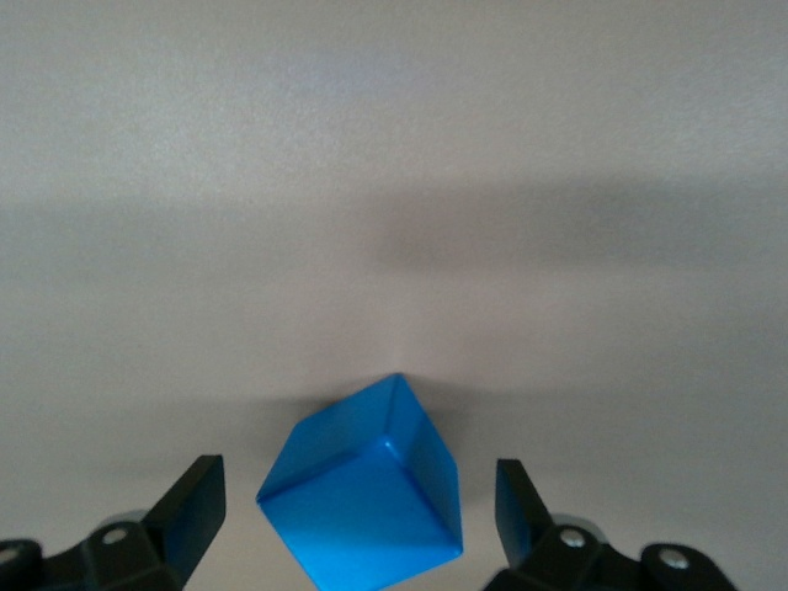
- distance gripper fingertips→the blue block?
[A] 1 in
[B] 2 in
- [A] 1 in
